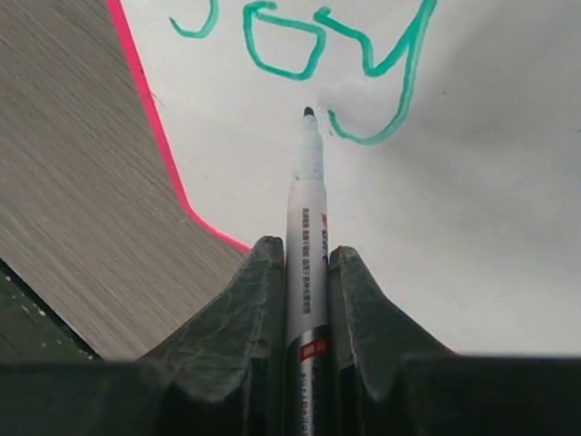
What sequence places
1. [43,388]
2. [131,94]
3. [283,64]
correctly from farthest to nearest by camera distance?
[131,94]
[283,64]
[43,388]

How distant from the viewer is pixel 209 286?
0.384 m

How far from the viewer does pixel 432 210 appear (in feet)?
0.728

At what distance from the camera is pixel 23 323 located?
0.433m

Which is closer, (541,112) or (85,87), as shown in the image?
(541,112)

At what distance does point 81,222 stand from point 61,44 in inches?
4.38

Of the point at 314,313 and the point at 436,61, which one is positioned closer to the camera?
the point at 314,313

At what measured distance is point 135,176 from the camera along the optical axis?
0.381m

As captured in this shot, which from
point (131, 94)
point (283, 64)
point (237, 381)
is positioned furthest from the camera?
point (131, 94)

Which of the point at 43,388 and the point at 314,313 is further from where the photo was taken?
the point at 314,313

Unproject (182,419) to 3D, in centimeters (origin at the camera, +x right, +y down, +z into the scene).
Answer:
(-0.8, 1.5, 4.8)

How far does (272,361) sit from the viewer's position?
0.326 feet

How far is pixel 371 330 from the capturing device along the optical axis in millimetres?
92

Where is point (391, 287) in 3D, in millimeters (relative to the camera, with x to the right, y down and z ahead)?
(50, 34, 301)

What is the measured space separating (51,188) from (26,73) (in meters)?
0.074

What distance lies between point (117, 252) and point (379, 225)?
0.683 feet

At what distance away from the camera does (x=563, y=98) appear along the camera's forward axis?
0.472 ft

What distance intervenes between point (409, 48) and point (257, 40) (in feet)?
0.166

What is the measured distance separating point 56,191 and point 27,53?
88 millimetres

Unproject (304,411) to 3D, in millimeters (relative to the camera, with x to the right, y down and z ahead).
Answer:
(2, 32, 103)

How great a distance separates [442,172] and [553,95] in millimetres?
56

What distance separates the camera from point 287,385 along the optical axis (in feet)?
0.353

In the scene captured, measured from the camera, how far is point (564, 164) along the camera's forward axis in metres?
0.164
